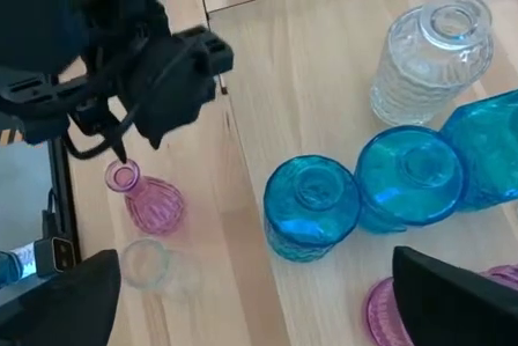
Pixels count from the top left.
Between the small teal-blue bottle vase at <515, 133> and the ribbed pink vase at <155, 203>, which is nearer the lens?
small teal-blue bottle vase
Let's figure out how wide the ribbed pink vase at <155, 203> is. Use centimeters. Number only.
5.1
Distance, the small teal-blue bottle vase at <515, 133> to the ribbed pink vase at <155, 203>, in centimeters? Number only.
32.3
